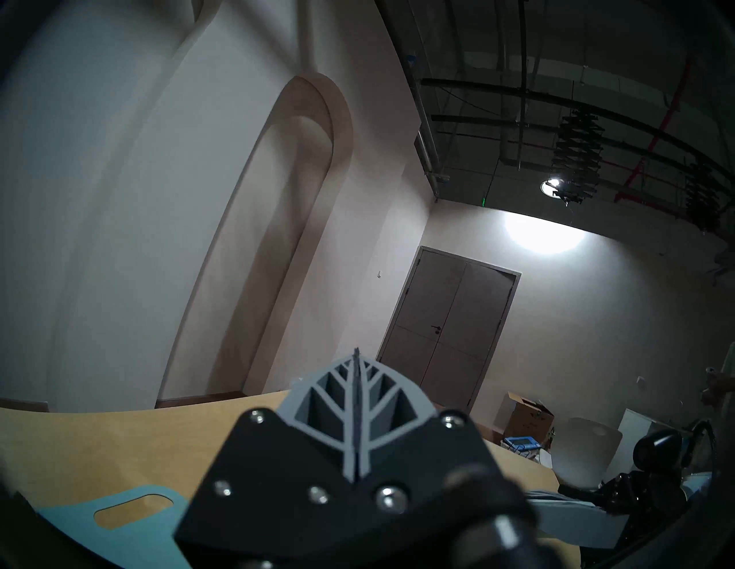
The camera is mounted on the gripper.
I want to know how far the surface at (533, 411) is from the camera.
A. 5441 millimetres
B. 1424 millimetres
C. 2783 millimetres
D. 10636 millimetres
C.
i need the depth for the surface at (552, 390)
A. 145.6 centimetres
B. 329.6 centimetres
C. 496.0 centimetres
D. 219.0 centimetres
B.
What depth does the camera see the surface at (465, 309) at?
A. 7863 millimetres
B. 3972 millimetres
B.
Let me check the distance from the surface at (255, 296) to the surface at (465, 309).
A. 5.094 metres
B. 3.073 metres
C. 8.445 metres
B.
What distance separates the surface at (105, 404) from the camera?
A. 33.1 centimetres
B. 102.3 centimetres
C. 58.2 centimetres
B.
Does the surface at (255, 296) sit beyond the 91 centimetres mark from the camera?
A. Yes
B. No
A.
